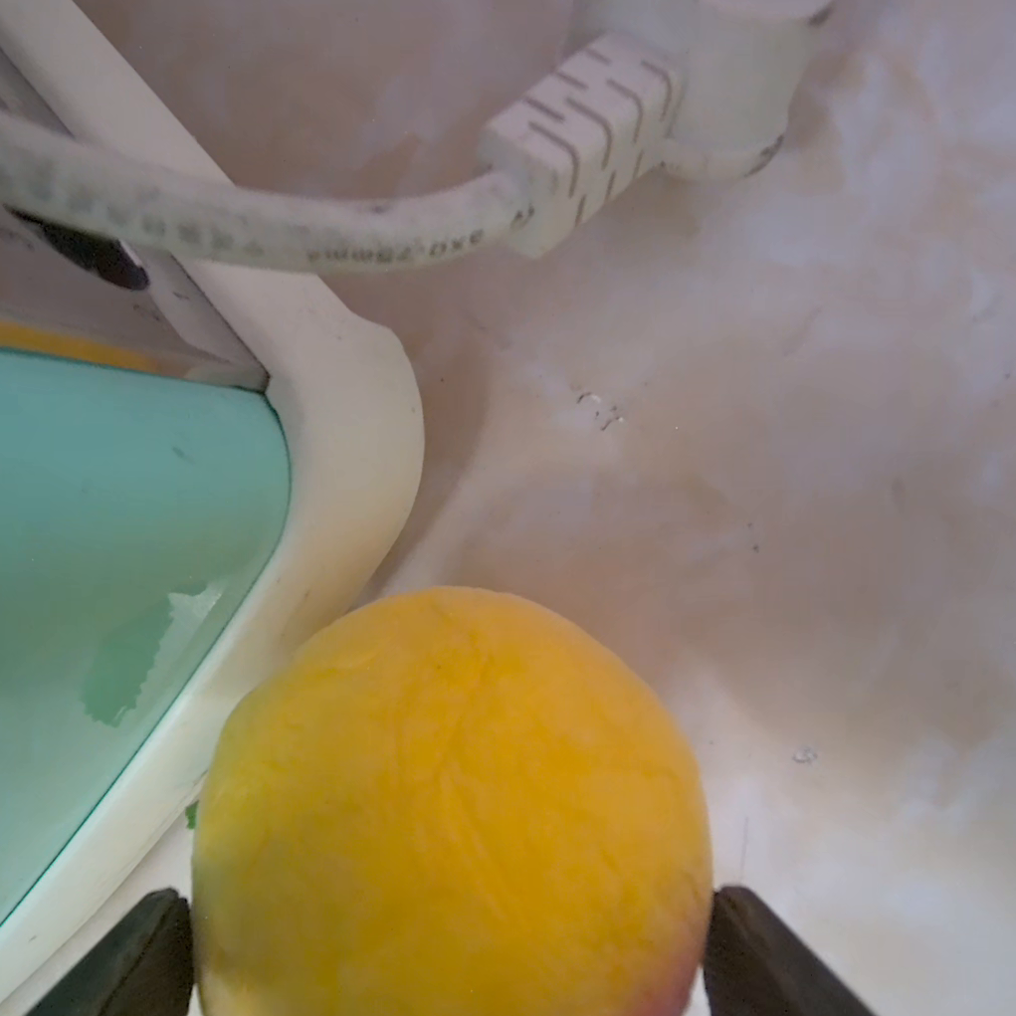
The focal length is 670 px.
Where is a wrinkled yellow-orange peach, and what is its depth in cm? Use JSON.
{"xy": [455, 832], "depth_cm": 7.8}
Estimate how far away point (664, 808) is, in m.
0.084
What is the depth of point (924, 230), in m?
0.105
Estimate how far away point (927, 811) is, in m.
0.114
